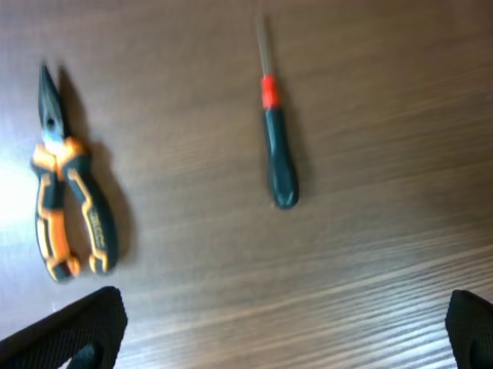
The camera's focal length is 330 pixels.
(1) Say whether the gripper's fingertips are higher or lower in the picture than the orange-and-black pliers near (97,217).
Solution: Lower.
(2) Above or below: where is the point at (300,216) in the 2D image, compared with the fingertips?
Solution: Above.
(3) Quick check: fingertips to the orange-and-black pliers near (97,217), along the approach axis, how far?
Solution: 14.1 centimetres.
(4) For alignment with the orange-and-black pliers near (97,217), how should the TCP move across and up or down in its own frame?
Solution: Left: 14.2 centimetres, then down: 5.5 centimetres.
